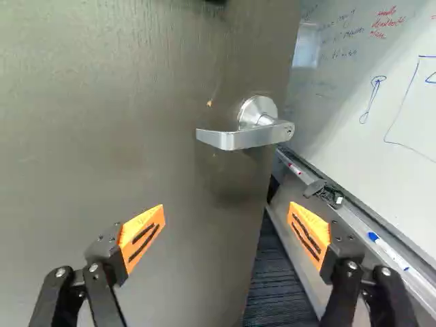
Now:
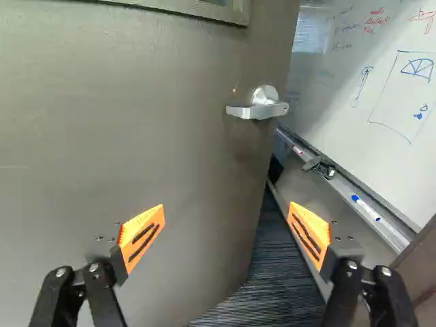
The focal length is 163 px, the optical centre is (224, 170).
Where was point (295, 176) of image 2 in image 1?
[294, 197]
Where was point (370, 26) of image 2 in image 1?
[378, 29]
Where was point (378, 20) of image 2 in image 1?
[389, 22]
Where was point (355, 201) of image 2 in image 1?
[373, 240]
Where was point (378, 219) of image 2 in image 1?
[406, 269]
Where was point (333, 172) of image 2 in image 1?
[341, 199]
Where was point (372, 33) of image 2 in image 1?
[382, 37]
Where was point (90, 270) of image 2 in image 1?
on the gripper
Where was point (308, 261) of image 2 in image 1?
[313, 299]
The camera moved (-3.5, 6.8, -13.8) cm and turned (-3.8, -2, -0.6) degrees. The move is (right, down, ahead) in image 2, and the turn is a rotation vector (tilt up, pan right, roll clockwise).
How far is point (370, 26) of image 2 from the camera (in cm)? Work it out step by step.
Same point in image 1: (378, 29)
Lens distortion: too large to triangulate
Estimated depth: about 57.3 cm
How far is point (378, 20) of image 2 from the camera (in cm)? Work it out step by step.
Same point in image 1: (389, 22)
Lens distortion: too large to triangulate
Estimated depth: about 54.1 cm
